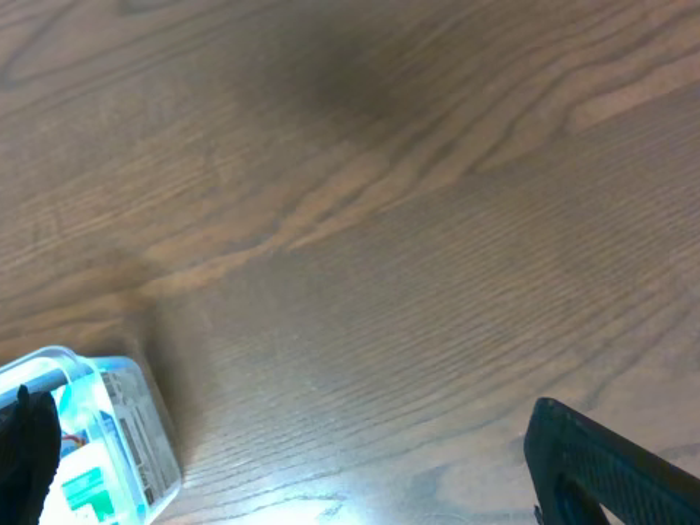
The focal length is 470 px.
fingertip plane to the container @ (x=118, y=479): 138 mm
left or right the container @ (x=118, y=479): left
